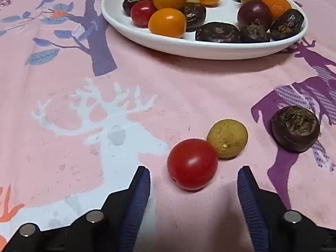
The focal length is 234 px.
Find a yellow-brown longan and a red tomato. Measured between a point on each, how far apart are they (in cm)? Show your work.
Yellow-brown longan: at (227, 139), depth ≈ 14.6 cm
Red tomato: at (191, 163), depth ≈ 12.9 cm
Difference across the image ≈ 2.5 cm
Depth difference = 14.6 − 12.9 = 1.7 cm
Total distance = √(difference across the image² + depth difference²) = √(2.5² + 1.7²) = 3.0 cm
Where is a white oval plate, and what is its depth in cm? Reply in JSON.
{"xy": [135, 32], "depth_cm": 19.1}
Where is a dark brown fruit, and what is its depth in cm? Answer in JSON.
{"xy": [295, 128], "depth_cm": 15.7}
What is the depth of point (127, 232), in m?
0.078
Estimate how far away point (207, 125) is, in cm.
17.2
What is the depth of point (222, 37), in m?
0.205
